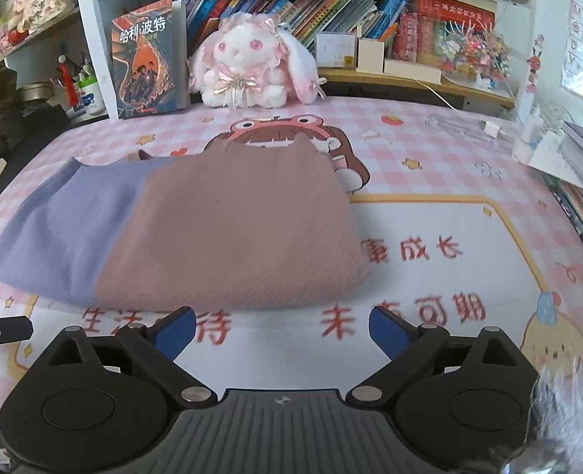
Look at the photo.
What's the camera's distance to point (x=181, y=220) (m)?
around 0.244 meters
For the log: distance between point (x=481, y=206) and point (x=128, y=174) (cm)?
around 41.1 centimeters
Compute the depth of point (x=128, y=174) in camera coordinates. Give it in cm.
around 30.2 centimeters
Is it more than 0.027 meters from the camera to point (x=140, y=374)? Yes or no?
yes
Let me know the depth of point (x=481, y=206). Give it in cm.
around 27.6 centimeters
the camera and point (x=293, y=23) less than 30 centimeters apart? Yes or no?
no
